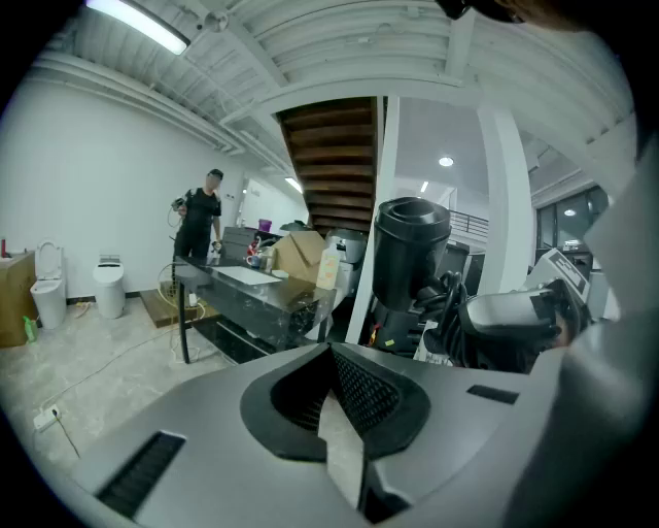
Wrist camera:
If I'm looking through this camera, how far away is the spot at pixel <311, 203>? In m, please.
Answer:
2.926 m.
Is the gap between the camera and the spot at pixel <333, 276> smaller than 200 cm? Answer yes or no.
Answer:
Yes.
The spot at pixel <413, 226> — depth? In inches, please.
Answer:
4.3 in.
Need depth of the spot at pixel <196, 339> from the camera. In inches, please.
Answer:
45.3 in.
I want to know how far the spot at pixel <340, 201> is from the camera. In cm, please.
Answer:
262.8 cm.
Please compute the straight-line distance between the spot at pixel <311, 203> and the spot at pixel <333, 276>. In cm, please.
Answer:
244.7 cm.
